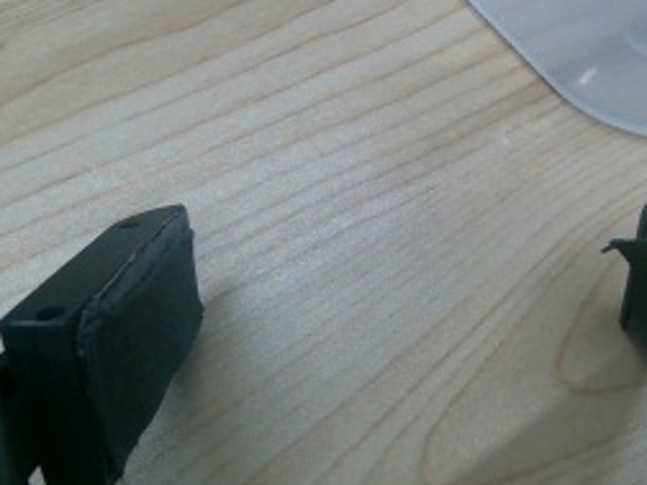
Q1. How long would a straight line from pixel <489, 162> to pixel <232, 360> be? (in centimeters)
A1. ~6.6 centimeters.

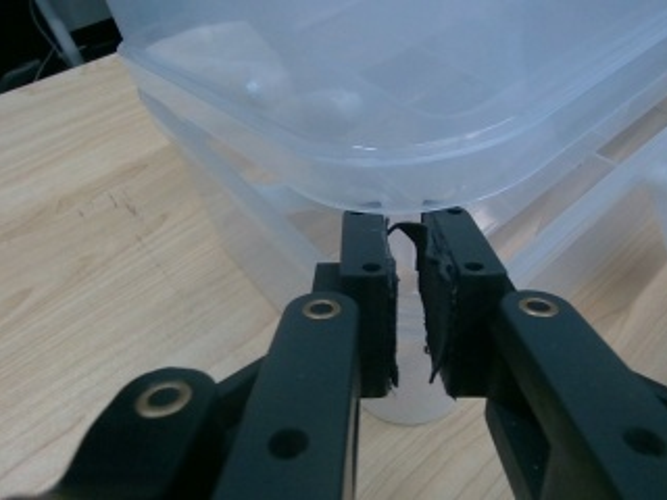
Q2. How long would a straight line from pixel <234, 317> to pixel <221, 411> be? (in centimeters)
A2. ~17.9 centimeters.

